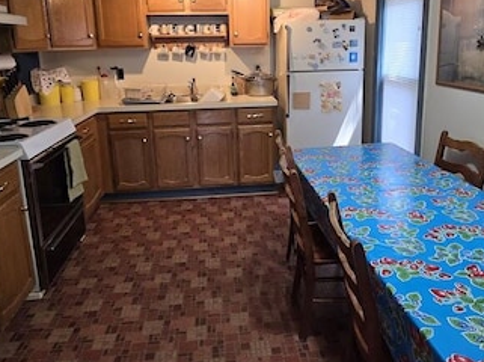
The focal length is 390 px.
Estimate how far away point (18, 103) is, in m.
2.94
